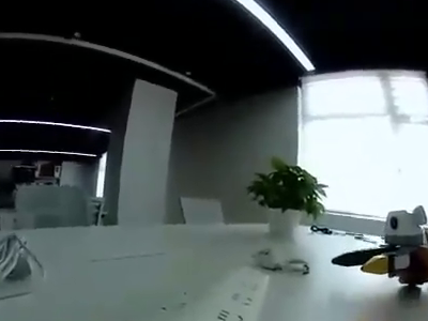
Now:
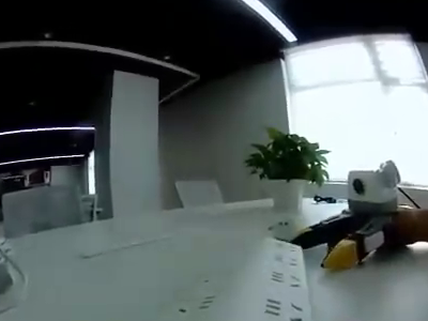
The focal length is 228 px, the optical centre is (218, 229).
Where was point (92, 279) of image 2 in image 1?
[99, 279]
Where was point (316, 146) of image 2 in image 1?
[314, 180]
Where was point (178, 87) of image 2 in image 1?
[195, 102]
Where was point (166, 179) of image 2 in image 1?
[172, 193]
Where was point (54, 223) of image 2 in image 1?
[61, 220]
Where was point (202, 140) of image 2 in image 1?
[212, 158]
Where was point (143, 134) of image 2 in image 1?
[156, 145]
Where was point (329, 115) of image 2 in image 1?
[337, 147]
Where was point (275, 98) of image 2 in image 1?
[287, 126]
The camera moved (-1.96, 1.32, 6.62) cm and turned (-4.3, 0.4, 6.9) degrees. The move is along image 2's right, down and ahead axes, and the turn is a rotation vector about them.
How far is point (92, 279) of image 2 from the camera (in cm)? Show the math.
Same point in image 1: (99, 279)
Lens distortion: too large to triangulate
Estimated depth ~ 23.5 cm
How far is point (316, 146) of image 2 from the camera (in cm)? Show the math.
Same point in image 1: (314, 180)
Lens distortion: too large to triangulate
Estimated depth ~ 85.3 cm
